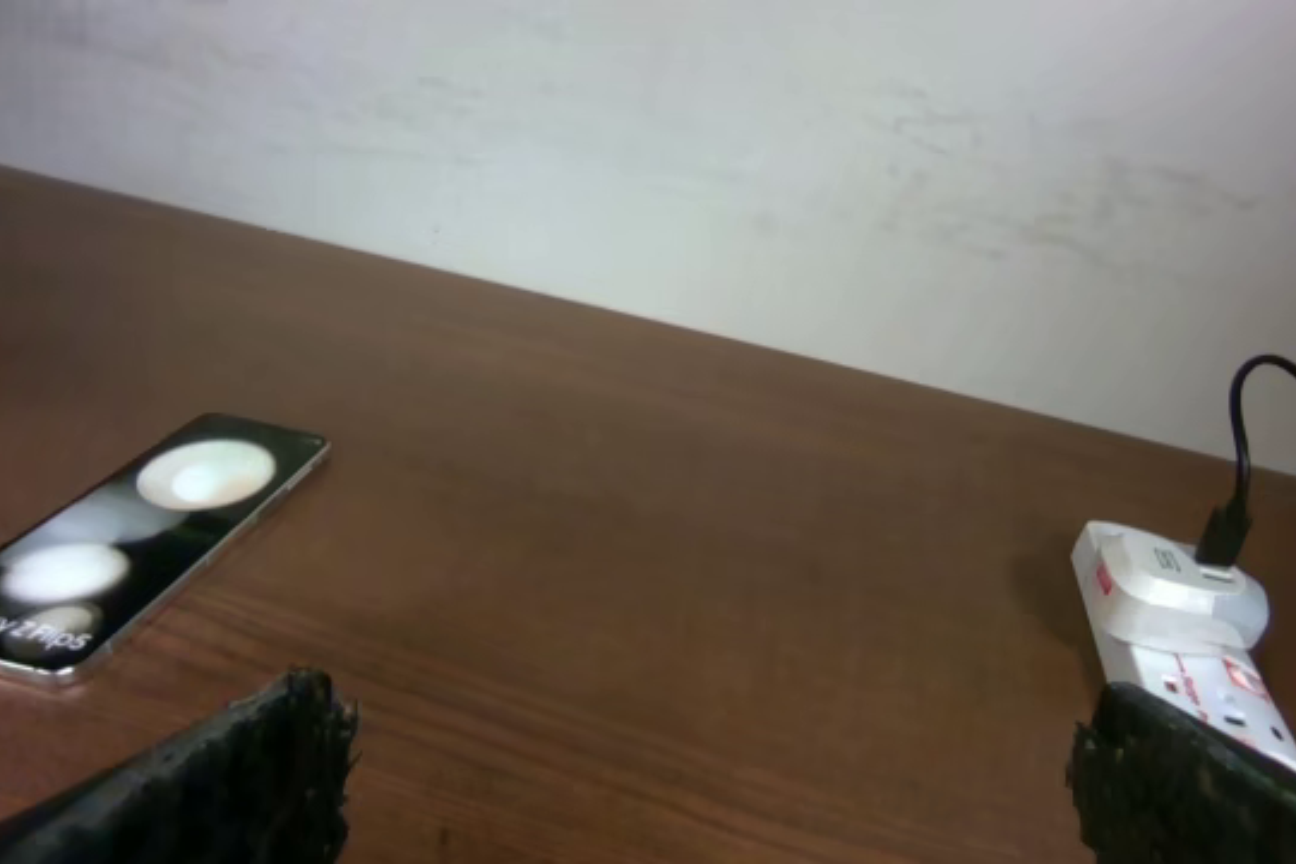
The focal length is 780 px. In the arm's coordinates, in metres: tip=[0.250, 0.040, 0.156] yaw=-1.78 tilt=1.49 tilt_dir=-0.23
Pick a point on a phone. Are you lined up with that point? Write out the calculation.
Phone: pixel (58, 596)
Going straight down, the gripper lands: below the image
Offset right in the image ≈ -0.226 m
Offset up in the image ≈ 0.156 m
Image right, in the arm's axes = (cos(yaw), sin(yaw)) = (cos(-1.78), sin(-1.78)) = (-0.208, -0.978)
Image up, in the arm's axes = (-sin(yaw), cos(yaw)) = (0.978, -0.208)
Move = offset right × image right + offset up × image up = -0.226 × (-0.208, -0.978) + 0.156 × (0.978, -0.208) = (0.200, 0.189) m
Goal = tip + move = (0.250, 0.040) + (0.200, 0.189) = (0.450, 0.229) m
Length of the move = √(0.200² + 0.189²) = 0.275 m
Lined up (within 0.02 m)? 0.275 ≥ 0.02, so no
